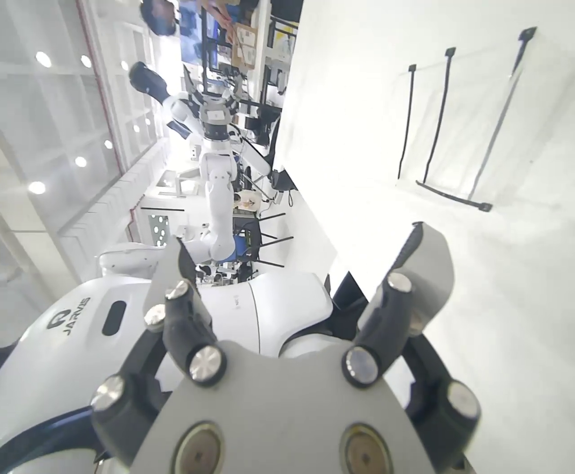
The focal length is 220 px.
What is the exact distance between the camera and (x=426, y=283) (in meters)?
0.080

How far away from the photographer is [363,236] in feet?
0.904

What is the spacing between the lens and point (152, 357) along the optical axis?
2.87 inches

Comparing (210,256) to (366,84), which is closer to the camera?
(366,84)

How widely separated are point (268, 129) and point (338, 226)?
3015mm

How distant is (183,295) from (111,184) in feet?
20.140

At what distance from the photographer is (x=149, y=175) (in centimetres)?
518.0

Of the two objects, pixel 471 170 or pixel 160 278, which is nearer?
pixel 160 278

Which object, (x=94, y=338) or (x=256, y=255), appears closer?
(x=94, y=338)

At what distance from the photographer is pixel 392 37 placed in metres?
0.241

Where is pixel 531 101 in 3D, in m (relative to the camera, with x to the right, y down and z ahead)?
(0.154, -0.082, 0.130)

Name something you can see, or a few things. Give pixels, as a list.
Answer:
- crosswise tie (451, 196)

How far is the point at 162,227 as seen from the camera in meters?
5.253

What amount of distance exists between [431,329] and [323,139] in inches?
13.49

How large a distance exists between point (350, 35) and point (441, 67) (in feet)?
0.695

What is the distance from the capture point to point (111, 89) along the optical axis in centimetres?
410.2

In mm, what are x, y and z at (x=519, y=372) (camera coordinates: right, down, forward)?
(147, 94, 130)

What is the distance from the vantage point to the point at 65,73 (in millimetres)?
3360
